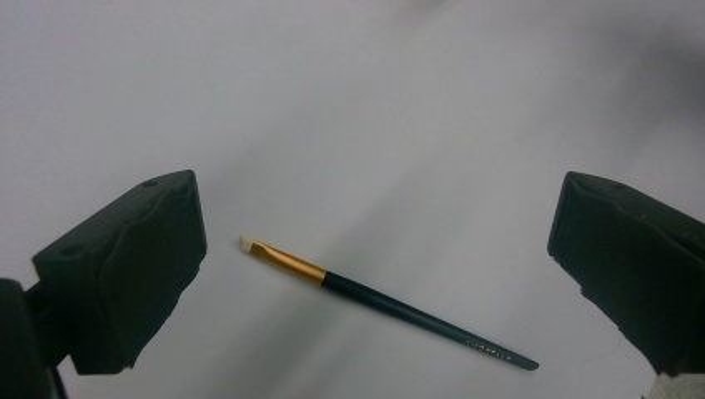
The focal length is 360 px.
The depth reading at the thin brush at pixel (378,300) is 16.7 centimeters.
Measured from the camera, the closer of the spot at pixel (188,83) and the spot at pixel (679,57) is the spot at pixel (188,83).
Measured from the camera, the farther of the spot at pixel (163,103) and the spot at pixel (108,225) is the spot at pixel (163,103).
